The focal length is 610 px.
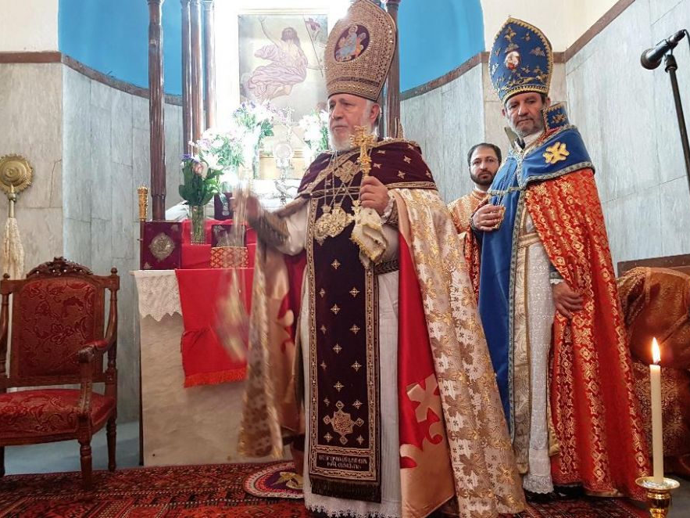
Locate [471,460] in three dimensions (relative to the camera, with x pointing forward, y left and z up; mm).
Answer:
(2462, -519, -824)

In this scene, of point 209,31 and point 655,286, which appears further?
point 209,31

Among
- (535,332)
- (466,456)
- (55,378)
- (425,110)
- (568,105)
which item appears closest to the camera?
(466,456)

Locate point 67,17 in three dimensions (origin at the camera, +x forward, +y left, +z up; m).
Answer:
(5.77, 2.59, 2.26)

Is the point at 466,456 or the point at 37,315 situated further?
the point at 37,315

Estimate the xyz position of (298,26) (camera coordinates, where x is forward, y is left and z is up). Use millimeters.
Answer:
(6113, 461, 2338)

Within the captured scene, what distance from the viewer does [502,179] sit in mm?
3601

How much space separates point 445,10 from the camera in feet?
20.8

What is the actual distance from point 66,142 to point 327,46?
3457 mm

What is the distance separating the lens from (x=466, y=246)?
3.78 meters

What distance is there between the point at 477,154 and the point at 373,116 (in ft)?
5.53

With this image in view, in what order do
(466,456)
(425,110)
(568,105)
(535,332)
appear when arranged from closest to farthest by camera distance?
1. (466,456)
2. (535,332)
3. (568,105)
4. (425,110)

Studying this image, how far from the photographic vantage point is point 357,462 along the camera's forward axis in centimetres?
261

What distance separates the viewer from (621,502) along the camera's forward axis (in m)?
3.04

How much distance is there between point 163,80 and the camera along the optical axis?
19.2ft

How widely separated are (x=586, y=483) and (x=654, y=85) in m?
2.77

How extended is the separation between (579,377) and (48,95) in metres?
4.98

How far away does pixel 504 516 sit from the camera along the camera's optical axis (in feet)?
9.61

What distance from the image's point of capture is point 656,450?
46.4 inches

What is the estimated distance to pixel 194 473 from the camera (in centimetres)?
385

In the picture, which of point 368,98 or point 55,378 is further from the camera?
point 55,378

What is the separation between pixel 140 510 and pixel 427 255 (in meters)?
2.03

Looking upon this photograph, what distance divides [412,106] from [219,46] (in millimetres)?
2138
